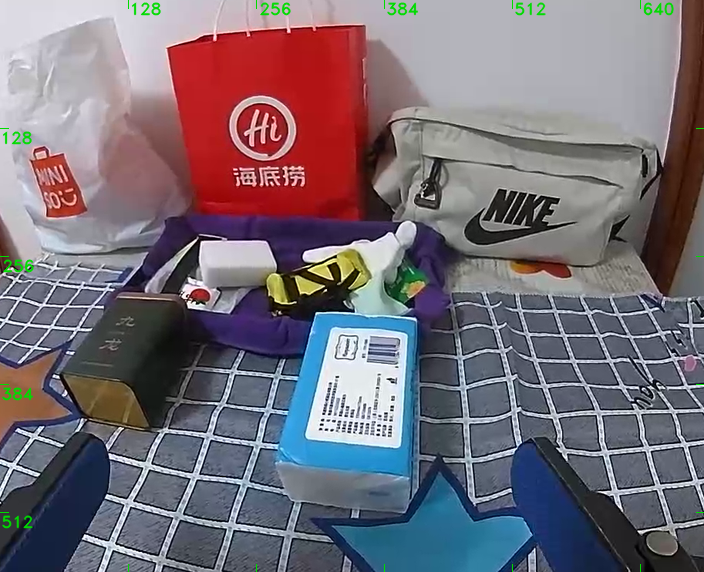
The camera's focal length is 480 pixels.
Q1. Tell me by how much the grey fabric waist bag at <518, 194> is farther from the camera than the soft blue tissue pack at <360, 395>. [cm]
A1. Approx. 20.6 centimeters.

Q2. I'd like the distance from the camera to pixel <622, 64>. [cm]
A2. Approx. 56.2 centimeters.

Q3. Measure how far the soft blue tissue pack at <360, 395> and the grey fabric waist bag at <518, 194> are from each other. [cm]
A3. Approx. 34.1 centimeters.

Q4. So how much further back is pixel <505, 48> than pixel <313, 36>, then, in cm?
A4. Approx. 8.9 centimeters.

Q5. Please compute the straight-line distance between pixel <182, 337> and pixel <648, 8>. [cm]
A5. Approx. 76.0 centimeters.

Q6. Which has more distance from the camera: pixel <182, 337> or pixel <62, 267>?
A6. Pixel <62, 267>.

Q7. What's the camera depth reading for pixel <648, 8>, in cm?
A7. Approx. 50.6 centimeters.

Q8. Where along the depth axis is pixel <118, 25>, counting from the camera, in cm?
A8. Approx. 59.0 centimeters.

